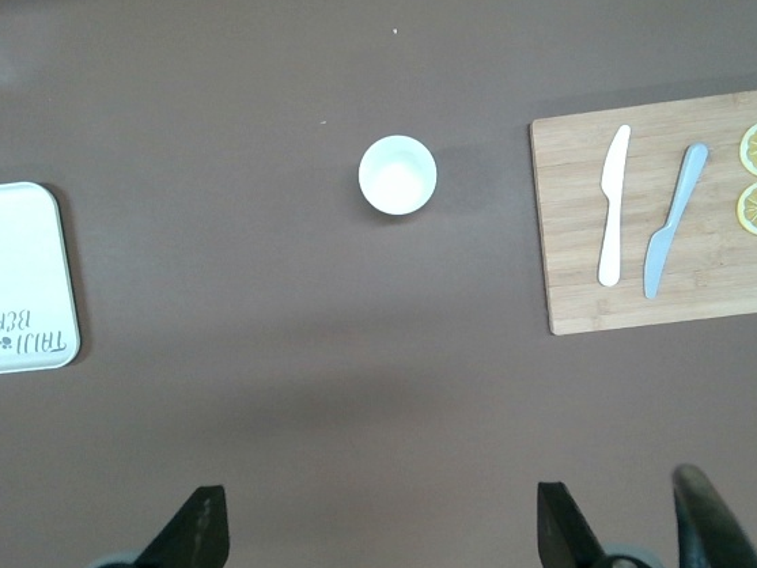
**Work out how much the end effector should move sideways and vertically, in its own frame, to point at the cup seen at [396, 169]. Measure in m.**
left 0.007 m and up 0.151 m

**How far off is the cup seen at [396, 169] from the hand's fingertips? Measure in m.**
approximately 0.442 m

